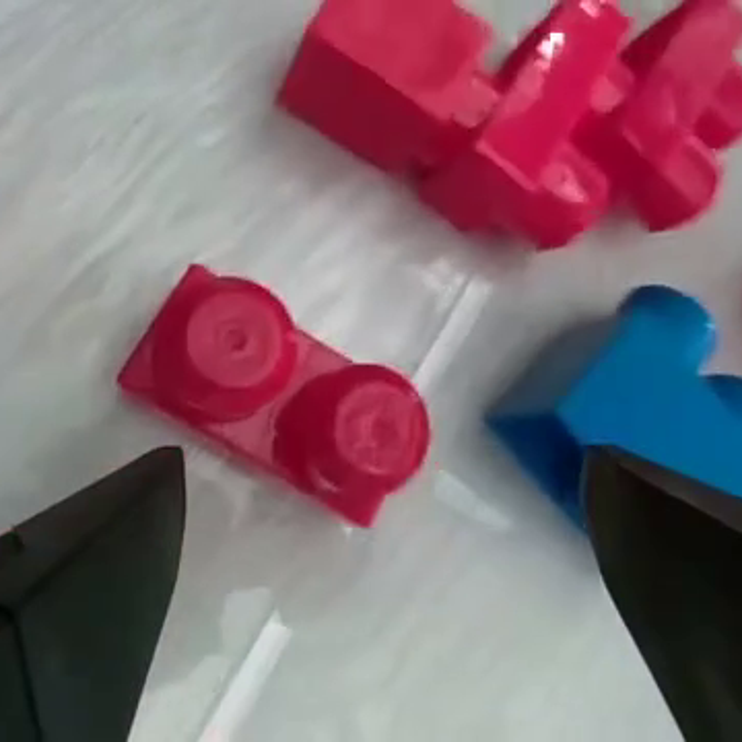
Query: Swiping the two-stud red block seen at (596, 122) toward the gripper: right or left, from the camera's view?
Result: left
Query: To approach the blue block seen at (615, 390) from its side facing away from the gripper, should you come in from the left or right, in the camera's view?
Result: right
